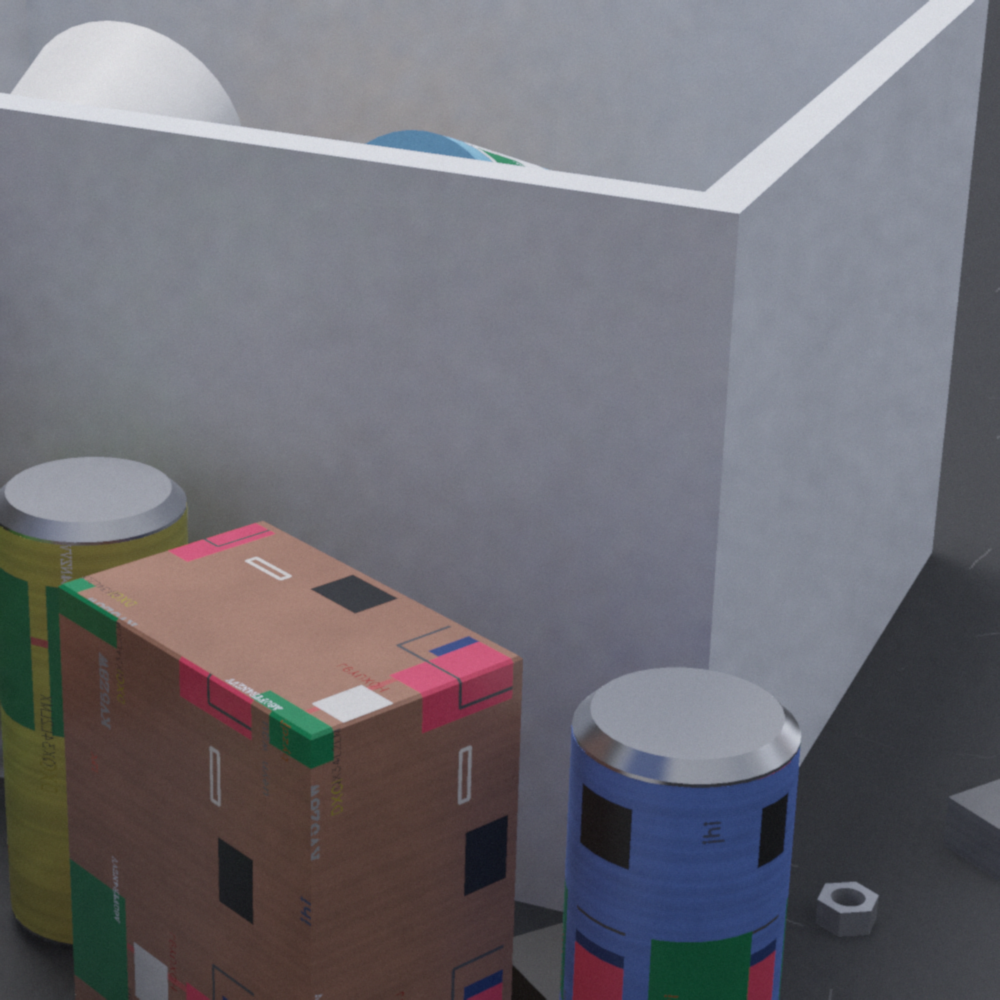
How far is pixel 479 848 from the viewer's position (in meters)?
0.610

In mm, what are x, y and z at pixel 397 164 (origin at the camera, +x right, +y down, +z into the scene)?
(-28, -90, 712)

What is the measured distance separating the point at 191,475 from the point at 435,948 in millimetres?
211

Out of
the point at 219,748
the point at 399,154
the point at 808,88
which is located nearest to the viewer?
the point at 219,748

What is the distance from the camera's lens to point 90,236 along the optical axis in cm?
75.7

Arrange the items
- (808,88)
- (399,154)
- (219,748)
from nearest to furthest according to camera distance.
1. (219,748)
2. (399,154)
3. (808,88)

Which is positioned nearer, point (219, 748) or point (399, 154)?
point (219, 748)

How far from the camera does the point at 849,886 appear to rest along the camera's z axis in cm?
78.2

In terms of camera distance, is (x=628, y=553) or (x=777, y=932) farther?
(x=628, y=553)

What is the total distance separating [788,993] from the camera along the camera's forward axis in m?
0.745

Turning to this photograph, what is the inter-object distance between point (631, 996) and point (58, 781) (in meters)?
0.193

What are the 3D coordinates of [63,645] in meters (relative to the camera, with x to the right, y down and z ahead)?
(-0.104, 0.035, 0.632)

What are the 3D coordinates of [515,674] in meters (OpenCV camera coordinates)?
(0.004, 0.039, 0.599)

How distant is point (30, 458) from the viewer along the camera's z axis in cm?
79.4

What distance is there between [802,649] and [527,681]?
0.121m

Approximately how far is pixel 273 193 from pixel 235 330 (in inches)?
1.72

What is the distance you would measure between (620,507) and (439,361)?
64 mm

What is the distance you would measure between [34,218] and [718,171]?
31.3cm

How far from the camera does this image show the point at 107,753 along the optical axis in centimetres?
62.9

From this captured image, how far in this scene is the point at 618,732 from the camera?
602mm

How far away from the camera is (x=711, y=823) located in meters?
0.594

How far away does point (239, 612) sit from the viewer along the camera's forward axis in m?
0.615

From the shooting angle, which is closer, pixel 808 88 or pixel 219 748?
pixel 219 748
